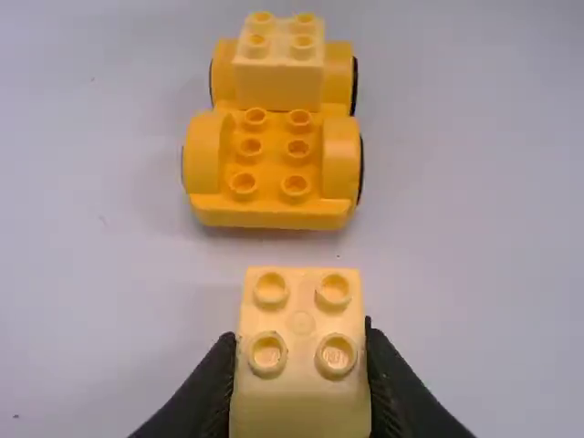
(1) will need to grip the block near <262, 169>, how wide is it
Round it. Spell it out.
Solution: Six centimetres
